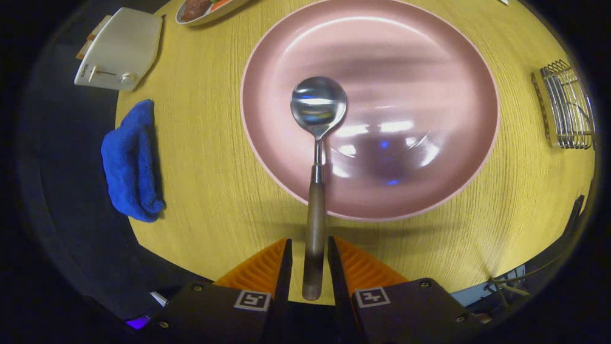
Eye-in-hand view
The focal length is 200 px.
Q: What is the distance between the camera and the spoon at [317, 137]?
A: 13.9 cm
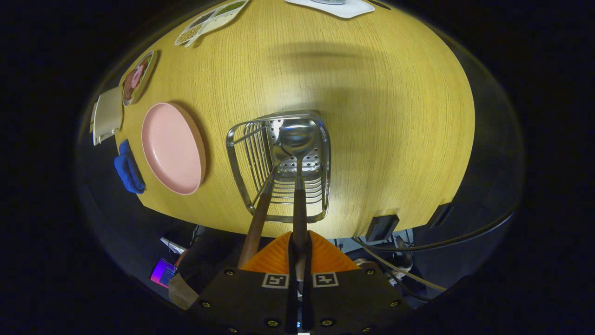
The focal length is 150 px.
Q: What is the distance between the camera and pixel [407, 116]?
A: 15.6 cm
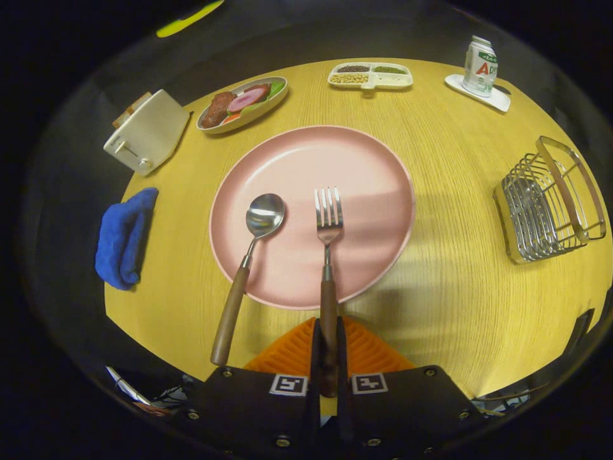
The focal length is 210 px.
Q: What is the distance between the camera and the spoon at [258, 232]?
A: 18.2 cm
